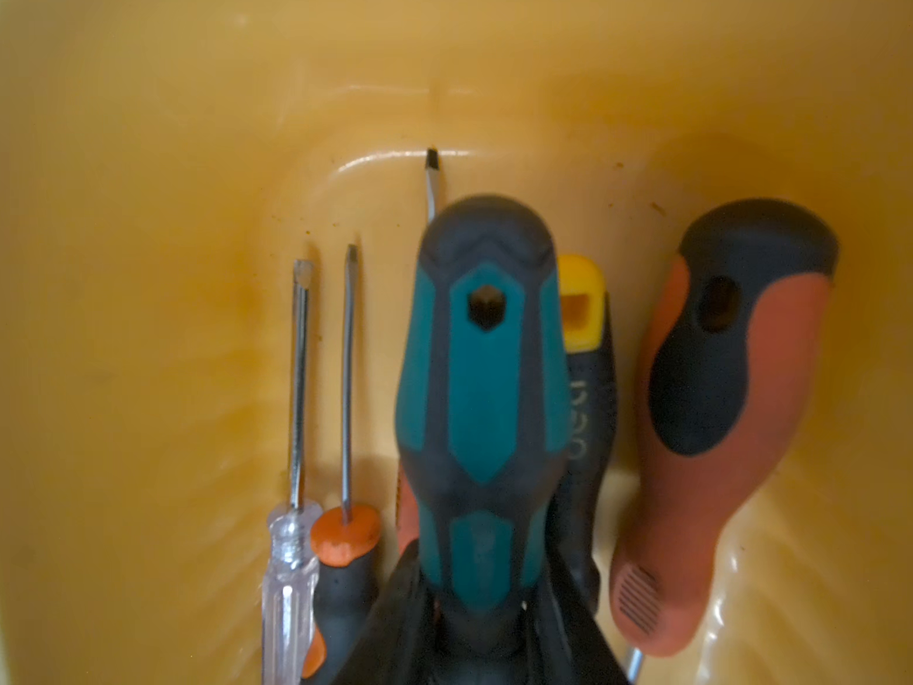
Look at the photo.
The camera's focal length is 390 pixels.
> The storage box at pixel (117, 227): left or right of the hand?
left
